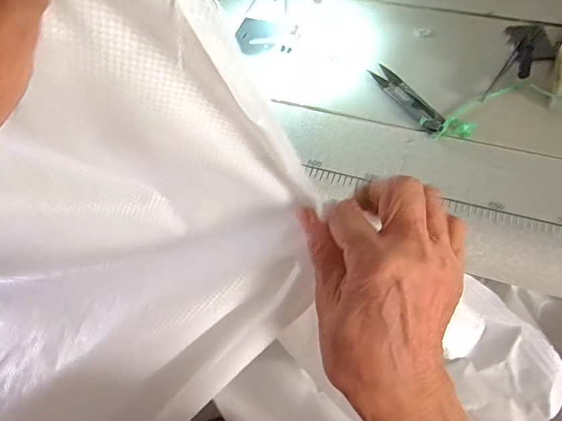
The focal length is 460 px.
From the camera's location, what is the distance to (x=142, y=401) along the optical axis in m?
0.331

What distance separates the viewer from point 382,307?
0.744 feet

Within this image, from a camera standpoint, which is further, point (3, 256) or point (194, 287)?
point (3, 256)

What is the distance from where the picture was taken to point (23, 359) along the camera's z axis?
31.6 cm

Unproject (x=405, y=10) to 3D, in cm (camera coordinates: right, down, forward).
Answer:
(13.3, -21.5, 49.0)

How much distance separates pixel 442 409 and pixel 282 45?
14.85 inches

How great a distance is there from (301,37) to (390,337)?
0.353m

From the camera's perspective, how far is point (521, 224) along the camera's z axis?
0.349m

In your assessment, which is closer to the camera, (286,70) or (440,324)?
(440,324)

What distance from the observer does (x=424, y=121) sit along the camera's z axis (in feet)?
1.307

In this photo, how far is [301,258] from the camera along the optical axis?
0.271 meters

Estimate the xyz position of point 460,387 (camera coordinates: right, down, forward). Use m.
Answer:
(0.192, 0.190, 0.489)

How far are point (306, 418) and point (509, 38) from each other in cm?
41.1

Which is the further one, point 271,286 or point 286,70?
point 286,70

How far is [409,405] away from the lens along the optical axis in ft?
0.767

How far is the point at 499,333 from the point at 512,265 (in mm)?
184

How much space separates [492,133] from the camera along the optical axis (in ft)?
1.297

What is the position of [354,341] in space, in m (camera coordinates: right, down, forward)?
(0.037, 0.066, 0.232)

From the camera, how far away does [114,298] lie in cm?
31.7

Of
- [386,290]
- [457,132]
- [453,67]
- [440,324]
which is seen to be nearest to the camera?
[386,290]

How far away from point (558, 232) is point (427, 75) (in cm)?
18.8

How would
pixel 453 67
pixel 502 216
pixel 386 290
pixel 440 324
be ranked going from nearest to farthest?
pixel 386 290
pixel 440 324
pixel 502 216
pixel 453 67

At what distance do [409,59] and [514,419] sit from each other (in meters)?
0.379
